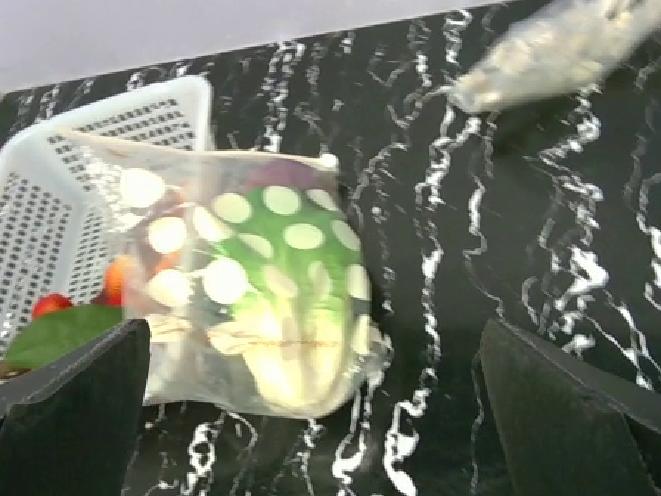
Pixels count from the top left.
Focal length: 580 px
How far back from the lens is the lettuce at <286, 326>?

~38.6 cm

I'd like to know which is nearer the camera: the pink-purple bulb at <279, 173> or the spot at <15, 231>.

The pink-purple bulb at <279, 173>

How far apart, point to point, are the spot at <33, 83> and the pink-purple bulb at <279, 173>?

~64.5 cm

